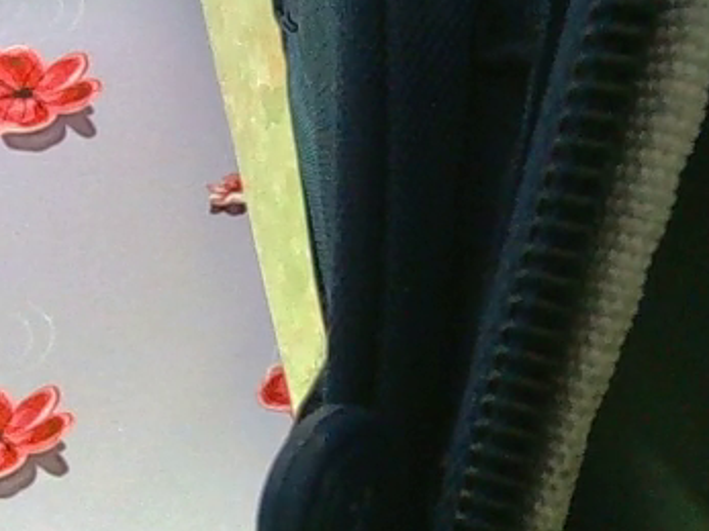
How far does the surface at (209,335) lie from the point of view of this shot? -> 27.2 inches.
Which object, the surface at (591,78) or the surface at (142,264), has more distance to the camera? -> The surface at (142,264).
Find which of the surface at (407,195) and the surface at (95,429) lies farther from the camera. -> The surface at (95,429).
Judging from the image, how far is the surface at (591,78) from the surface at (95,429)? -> 26.1 inches.
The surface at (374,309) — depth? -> 2.6 inches.
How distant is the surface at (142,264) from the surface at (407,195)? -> 25.0 inches.
